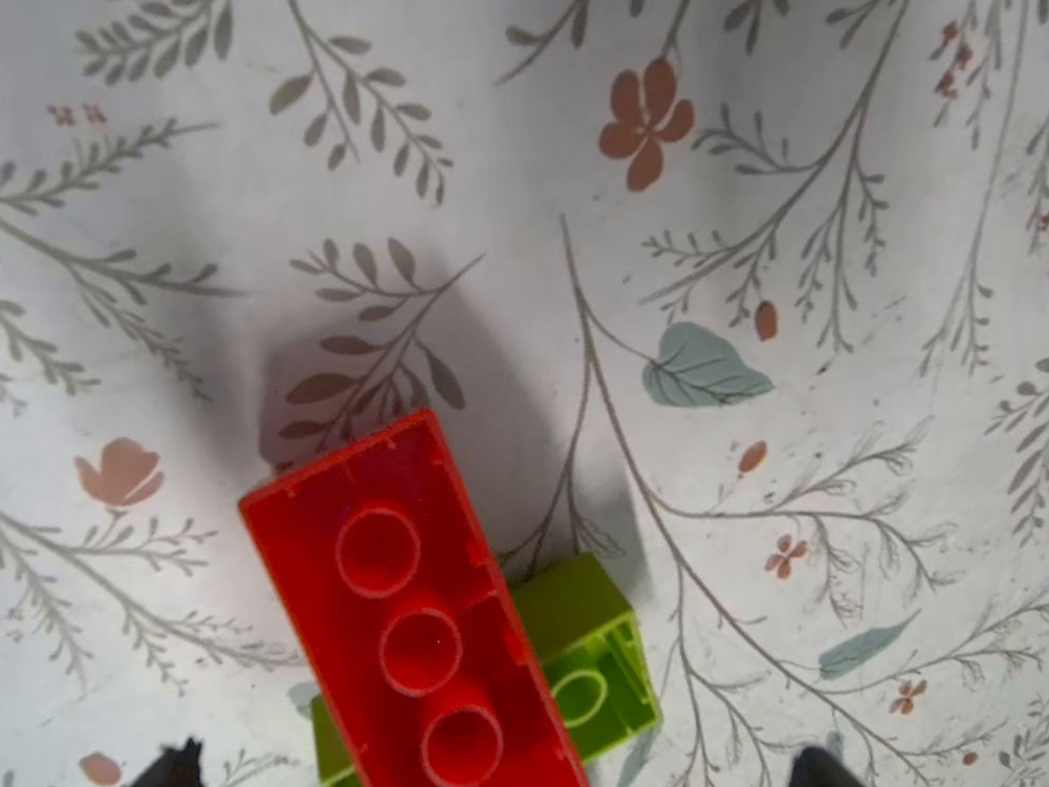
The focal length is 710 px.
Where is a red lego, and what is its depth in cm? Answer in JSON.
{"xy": [366, 529], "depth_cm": 10.9}
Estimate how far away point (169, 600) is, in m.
0.127
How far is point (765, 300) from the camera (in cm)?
14.5
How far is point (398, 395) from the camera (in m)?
0.127
